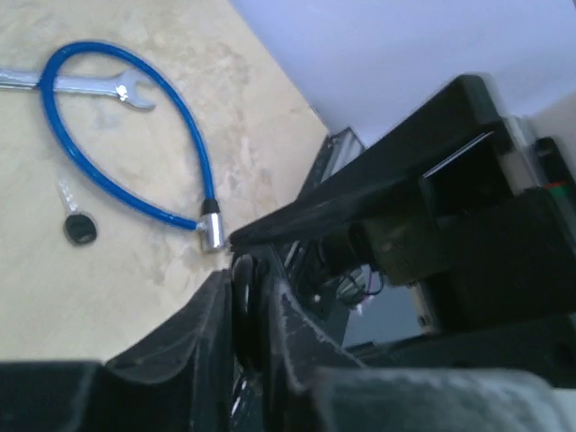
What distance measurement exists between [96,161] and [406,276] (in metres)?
0.326

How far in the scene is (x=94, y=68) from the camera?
0.418 metres

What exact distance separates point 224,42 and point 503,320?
0.573 m

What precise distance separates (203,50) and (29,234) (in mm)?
356

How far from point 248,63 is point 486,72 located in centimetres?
37.4

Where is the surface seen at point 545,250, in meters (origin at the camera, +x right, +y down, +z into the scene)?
(0.080, 0.011, 0.128)

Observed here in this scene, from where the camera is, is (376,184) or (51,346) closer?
(376,184)

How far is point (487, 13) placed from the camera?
583 mm

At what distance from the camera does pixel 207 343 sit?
0.271ft

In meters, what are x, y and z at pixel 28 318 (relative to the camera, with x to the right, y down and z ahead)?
(-0.203, 0.080, 0.304)

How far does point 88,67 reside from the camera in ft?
1.360

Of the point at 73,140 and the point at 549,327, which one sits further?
the point at 73,140

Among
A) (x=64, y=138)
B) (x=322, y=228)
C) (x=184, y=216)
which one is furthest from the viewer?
(x=184, y=216)

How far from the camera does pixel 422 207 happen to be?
174mm

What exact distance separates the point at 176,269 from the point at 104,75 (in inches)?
8.78

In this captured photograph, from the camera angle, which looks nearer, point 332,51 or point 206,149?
point 206,149

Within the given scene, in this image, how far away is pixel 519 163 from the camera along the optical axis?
0.452 feet

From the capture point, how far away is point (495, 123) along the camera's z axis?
0.136 meters

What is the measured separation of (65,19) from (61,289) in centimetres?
28.7

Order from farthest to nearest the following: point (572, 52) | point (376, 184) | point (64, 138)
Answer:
point (572, 52), point (64, 138), point (376, 184)

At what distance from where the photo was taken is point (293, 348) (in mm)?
79

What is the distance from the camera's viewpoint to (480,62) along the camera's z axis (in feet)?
2.070

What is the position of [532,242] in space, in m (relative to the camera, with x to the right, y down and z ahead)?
(0.078, 0.008, 0.131)
